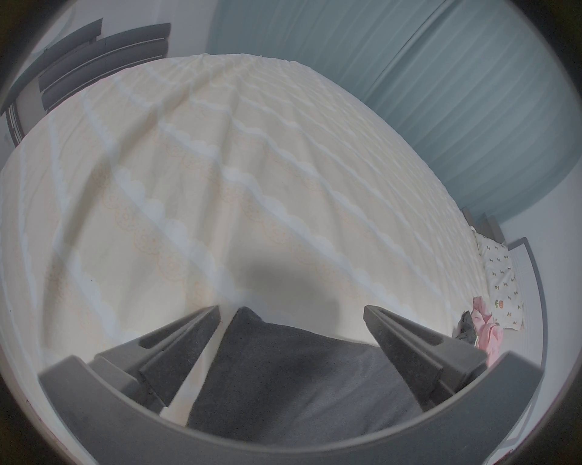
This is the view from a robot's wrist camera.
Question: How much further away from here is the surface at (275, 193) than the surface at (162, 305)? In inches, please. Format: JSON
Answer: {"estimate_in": 2.7}

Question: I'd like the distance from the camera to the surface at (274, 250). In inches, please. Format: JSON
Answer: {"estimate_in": 4.8}

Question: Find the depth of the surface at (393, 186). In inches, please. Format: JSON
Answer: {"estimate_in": 11.0}

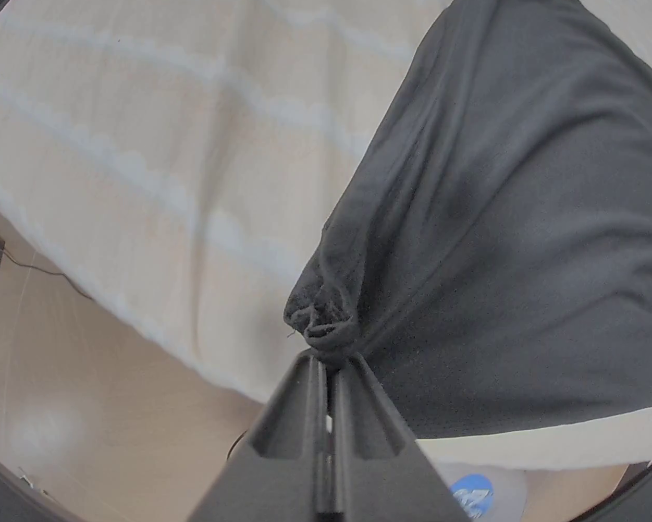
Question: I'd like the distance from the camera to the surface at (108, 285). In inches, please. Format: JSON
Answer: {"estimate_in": 5.3}

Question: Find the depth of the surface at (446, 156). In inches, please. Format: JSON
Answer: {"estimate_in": 4.9}

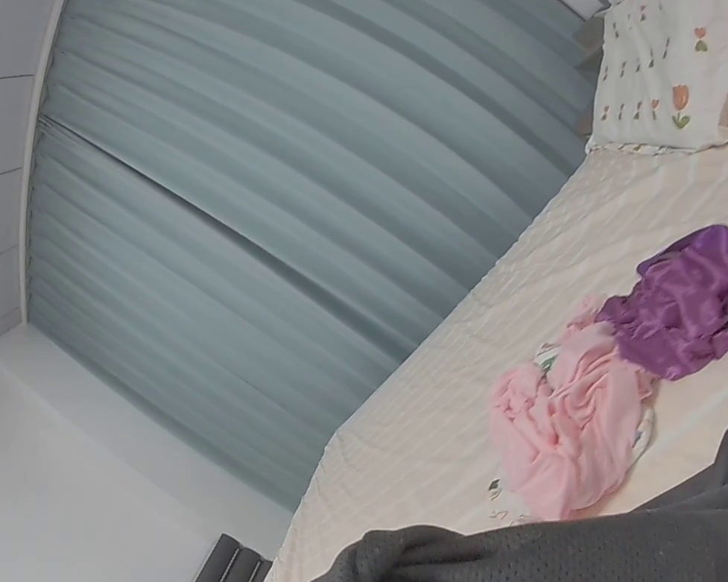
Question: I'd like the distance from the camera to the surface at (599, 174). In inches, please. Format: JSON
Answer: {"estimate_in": 37.5}

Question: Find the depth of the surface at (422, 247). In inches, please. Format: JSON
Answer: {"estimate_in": 66.5}

